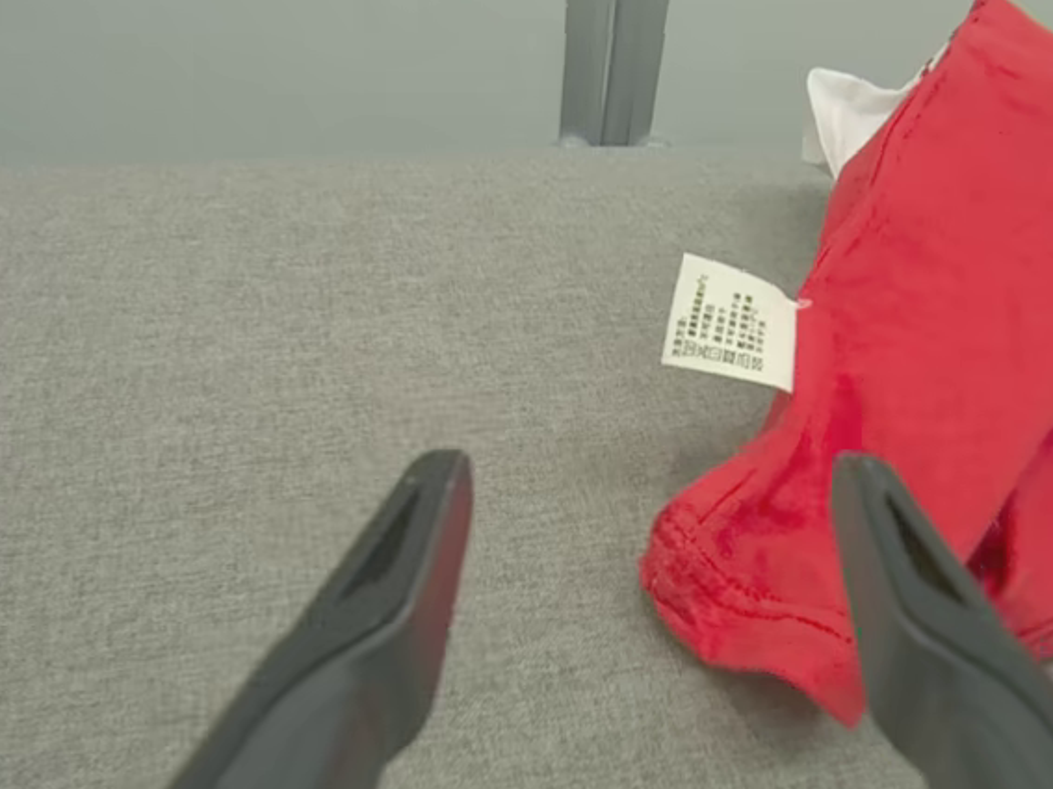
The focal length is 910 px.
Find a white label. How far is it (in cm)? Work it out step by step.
Position in the image: (736, 318)
Endpoints: (670, 308), (794, 334)
Size in pixels = √((794 - 670)² + (334 - 308)²) = 127 px
Real size ≈ 2.9 cm
Distance from the camera = focal length · real size / size in pixels = 910 · 2.9 / 127 = 20.8 cm
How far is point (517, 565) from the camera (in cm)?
20.7
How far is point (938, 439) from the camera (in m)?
0.196
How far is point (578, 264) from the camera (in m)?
0.307
